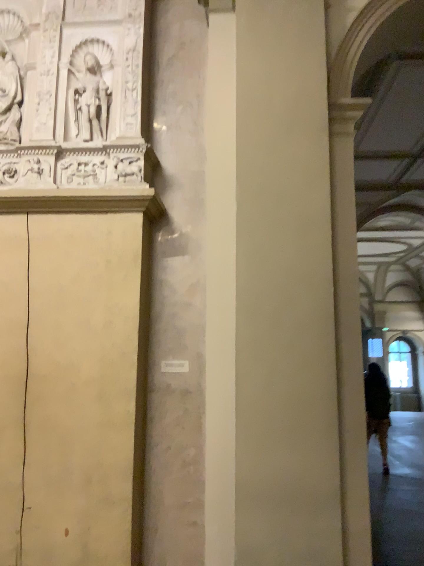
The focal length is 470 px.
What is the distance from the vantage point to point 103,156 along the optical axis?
2959 millimetres

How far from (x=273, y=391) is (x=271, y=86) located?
1.77 meters

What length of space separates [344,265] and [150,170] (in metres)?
1.42

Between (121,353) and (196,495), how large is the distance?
0.96 m

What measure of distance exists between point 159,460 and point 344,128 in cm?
233

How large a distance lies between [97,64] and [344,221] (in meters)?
1.94

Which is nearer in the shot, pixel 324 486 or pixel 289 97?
pixel 324 486

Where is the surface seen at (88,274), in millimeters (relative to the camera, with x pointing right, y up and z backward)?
(-750, 43, -2824)

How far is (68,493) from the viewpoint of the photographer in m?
2.62

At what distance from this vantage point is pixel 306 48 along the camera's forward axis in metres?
2.83

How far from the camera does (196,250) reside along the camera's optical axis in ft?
9.98

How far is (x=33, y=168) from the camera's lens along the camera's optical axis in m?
2.98

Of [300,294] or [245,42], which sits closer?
[300,294]

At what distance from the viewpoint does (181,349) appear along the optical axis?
116 inches

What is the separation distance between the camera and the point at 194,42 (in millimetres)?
3291

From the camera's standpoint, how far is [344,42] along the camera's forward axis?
302 centimetres

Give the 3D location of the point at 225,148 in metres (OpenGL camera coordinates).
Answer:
(0.08, 0.84, -2.97)

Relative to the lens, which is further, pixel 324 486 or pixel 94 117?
pixel 94 117

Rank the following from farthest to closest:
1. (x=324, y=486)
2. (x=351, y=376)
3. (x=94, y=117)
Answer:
(x=94, y=117) → (x=351, y=376) → (x=324, y=486)

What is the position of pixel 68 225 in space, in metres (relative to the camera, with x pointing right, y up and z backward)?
(-0.89, 0.34, -2.89)

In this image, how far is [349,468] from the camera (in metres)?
2.52

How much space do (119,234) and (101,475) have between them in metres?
1.39

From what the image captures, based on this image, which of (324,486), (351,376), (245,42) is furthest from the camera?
(245,42)
